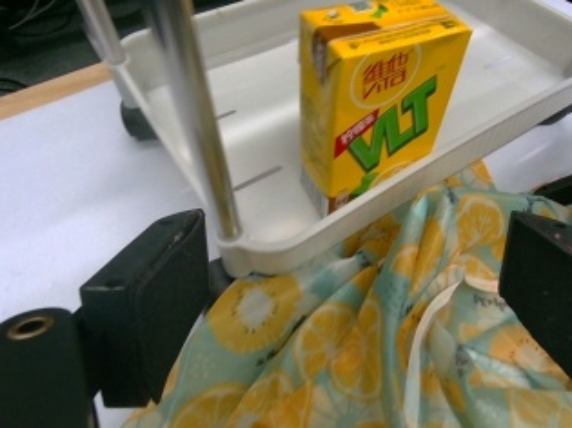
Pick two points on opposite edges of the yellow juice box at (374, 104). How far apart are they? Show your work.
Real size ~ 7.3 cm
Endpoints: (300, 104), (447, 104)
Size in the image = 447 - 300 = 147 px
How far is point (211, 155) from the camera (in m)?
0.144
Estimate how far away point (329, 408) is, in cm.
17.5
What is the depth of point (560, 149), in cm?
33.1
